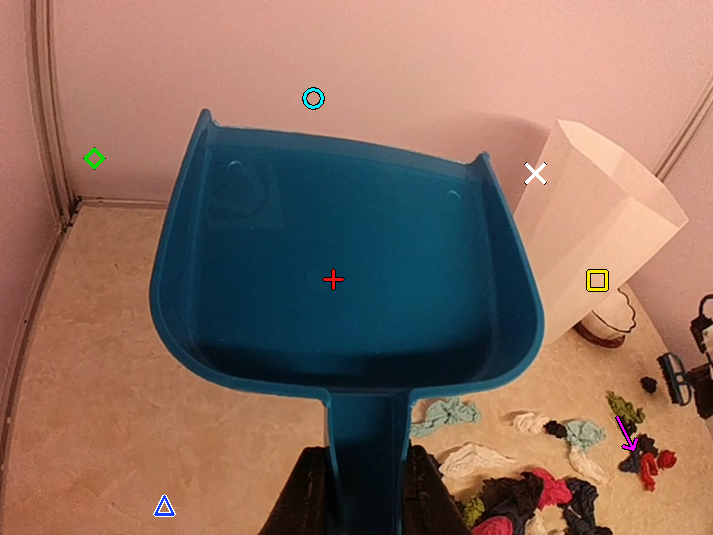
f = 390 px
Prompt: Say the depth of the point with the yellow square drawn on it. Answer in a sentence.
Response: Its depth is about 0.428 m.

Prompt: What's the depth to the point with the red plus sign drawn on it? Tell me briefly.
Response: 0.125 m.

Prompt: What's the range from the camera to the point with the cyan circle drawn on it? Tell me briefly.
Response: 0.498 m.

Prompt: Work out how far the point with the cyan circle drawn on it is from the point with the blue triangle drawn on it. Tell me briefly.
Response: Approximately 0.509 m.

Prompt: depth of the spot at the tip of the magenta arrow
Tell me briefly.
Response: Maybe 0.458 m.

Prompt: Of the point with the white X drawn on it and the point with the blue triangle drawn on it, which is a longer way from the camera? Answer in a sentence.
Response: Probably the point with the white X drawn on it.

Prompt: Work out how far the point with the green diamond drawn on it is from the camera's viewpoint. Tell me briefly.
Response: About 0.480 m.

